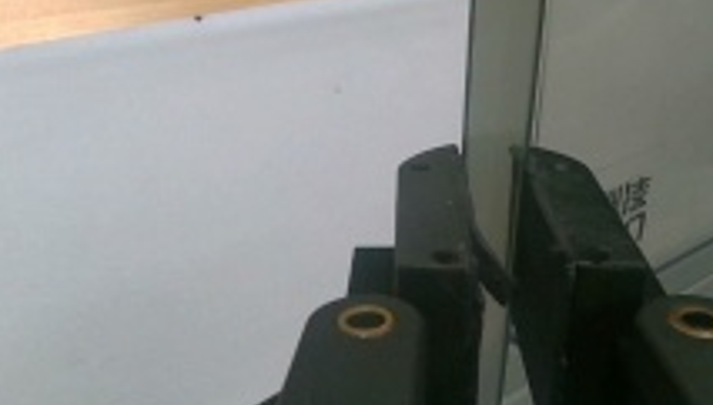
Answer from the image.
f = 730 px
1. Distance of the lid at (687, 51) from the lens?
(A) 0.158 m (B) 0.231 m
A
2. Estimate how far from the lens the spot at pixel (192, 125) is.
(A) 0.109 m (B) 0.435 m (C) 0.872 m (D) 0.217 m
D
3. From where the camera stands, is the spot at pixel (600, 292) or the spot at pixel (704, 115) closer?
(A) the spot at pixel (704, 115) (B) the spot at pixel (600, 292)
B
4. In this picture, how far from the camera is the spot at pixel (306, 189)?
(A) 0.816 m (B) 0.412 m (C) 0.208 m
C
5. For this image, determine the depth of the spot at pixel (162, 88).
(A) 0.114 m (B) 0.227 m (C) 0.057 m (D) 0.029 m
B
